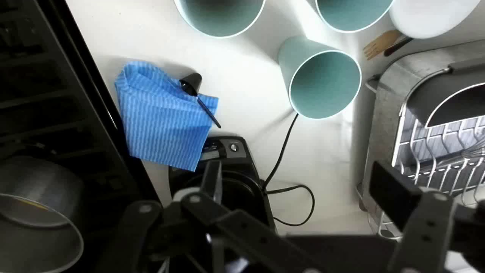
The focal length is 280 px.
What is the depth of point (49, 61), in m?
0.363
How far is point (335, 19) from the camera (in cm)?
29.1
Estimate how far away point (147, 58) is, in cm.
40.6
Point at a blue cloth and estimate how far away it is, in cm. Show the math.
Position in the image: (167, 122)
Edges: (119, 101), (207, 134)
Apparent span = sqrt((207 - 119)^2 + (134 - 101)^2) = 94 px
Actual span ≈ 14.6 cm
Depth = focal length * actual span / apparent span = 280 * 14.6 / 94 = 43.5 cm
